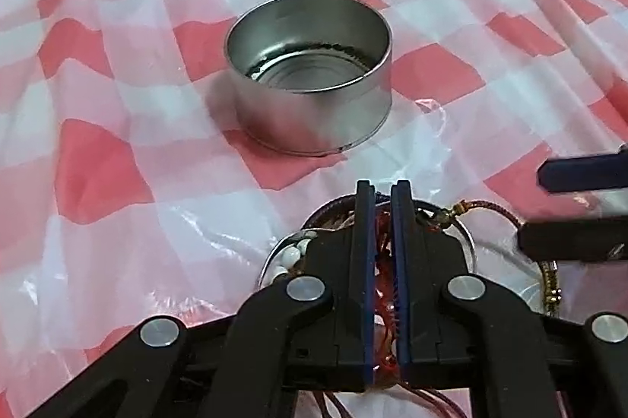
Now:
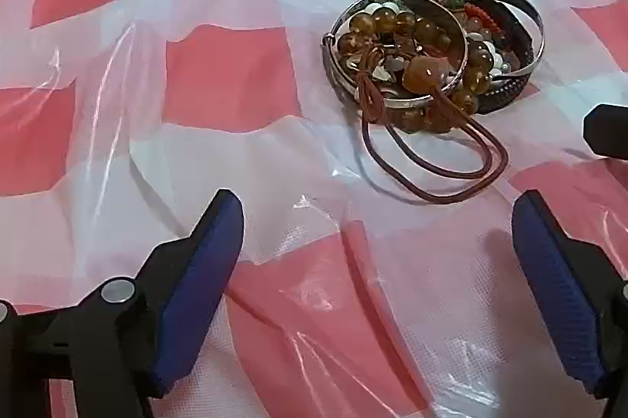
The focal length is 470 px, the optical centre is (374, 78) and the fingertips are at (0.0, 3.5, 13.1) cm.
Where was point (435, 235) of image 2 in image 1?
out of view
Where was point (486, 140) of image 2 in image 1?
[448, 413]
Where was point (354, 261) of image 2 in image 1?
out of view
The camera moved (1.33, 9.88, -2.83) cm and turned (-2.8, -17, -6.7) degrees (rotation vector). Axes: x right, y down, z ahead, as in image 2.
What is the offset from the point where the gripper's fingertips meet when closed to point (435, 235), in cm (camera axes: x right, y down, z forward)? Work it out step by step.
In image 1: out of view, so can't triangulate
Estimated depth ≈ 13.5 cm
Right of the camera ≈ 1.8 cm
Down from the camera ≈ 4.7 cm
Offset = (right, down, depth) - fingertips = (1.8, 4.7, 13.5) - (0.0, 3.5, 13.1) = (1.8, 1.2, 0.4) cm
Is that point where the fingertips would close? maybe
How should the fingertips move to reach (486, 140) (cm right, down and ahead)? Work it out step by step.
In image 1: (448, 413)
Lens distortion: too large to triangulate
Estimated depth ≈ 18.0 cm
Right of the camera ≈ 4.4 cm
Down from the camera ≈ 2.5 cm
Offset = (right, down, depth) - fingertips = (4.4, 2.5, 18.0) - (0.0, 3.5, 13.1) = (4.4, -1.0, 4.9) cm
Is that point where the fingertips would close? no
